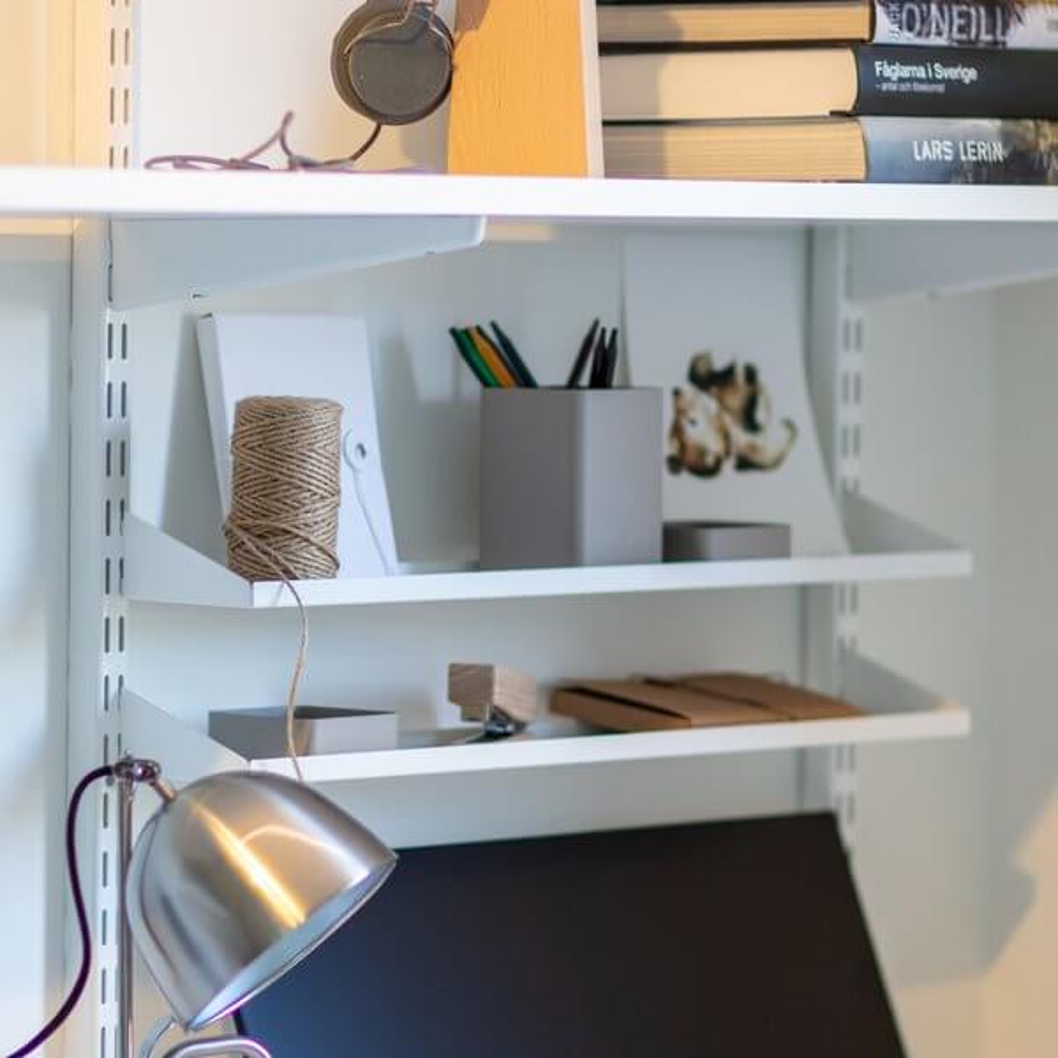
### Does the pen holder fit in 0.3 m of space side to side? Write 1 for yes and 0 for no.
1

